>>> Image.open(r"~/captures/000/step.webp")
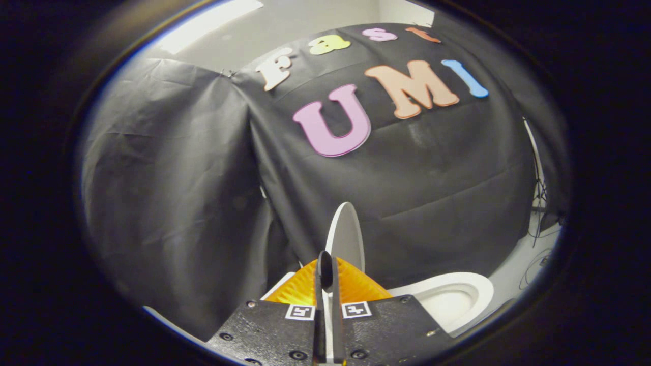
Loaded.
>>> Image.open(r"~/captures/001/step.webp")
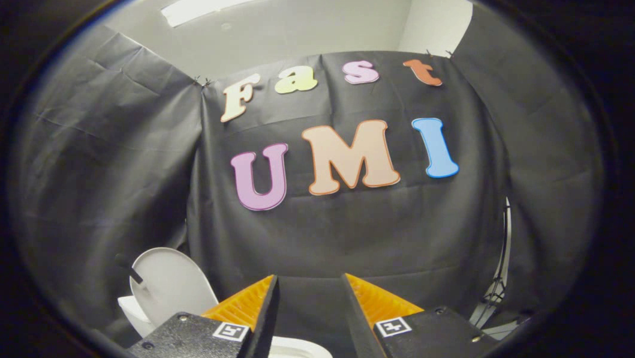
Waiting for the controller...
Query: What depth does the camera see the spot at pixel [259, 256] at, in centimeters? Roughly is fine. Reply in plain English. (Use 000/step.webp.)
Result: Along the camera's viewing axis, the spot at pixel [259, 256] is 48 cm out.
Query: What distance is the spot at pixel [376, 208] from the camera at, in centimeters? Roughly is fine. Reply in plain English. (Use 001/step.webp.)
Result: The spot at pixel [376, 208] appears at a camera distance of 65 cm.
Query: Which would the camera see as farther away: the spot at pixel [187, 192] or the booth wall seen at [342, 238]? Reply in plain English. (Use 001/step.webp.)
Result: Between the spot at pixel [187, 192] and the booth wall seen at [342, 238], the object deeper in the scene is the spot at pixel [187, 192].
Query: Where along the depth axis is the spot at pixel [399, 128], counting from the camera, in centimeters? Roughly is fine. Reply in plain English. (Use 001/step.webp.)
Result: Measured from the camera, the spot at pixel [399, 128] is 70 cm away.
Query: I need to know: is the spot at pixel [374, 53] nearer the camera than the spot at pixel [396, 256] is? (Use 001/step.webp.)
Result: no
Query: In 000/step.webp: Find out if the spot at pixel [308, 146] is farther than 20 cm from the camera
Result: yes
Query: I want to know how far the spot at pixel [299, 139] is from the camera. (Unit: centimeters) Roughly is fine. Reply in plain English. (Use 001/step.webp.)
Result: The camera sees the spot at pixel [299, 139] at a depth of 76 cm.
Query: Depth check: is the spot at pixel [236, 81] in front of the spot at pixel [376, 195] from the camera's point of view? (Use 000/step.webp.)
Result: no
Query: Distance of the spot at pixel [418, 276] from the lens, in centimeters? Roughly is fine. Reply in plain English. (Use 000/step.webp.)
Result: The camera sees the spot at pixel [418, 276] at a depth of 52 cm.
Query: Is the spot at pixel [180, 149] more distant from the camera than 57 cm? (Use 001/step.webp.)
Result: yes
